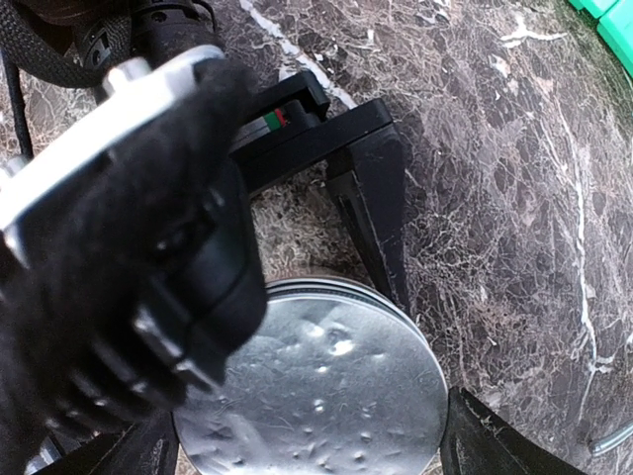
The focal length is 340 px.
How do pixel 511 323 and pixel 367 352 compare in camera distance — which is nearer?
pixel 367 352

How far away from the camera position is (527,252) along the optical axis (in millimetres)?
167

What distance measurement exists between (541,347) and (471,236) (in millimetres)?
90

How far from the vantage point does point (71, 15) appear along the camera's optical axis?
78 mm

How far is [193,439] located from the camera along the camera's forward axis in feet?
0.284

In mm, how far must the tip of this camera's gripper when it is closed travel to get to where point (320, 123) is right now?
88

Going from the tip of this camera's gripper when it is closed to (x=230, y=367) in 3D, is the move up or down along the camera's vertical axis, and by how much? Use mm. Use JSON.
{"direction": "up", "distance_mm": 17}

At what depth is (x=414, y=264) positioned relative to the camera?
16.7 centimetres

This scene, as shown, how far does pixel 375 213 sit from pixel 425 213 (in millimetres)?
69

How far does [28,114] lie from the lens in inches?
6.40

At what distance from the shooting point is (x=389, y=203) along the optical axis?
4.30 inches

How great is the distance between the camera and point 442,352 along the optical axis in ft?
0.550

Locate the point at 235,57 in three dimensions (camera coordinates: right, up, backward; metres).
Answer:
(-0.039, 0.098, -0.164)

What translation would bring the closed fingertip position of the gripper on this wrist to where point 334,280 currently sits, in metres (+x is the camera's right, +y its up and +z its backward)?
(0.007, 0.040, 0.000)

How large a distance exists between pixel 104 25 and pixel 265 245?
123 mm

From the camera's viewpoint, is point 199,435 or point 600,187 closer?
point 199,435

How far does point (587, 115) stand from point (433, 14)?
12.5 centimetres

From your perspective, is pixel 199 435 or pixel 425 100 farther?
pixel 425 100

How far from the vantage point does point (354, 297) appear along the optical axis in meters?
0.085

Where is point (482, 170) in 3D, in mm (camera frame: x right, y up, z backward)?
(96, 37, -166)

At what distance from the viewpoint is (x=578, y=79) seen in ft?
0.543

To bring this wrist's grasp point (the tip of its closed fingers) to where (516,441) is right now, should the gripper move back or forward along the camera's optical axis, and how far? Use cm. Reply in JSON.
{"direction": "back", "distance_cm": 3.5}

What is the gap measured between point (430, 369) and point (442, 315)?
3.65 inches

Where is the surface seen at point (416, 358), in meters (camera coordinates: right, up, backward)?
(0.029, -0.032, -0.083)

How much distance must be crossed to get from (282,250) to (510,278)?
0.128m
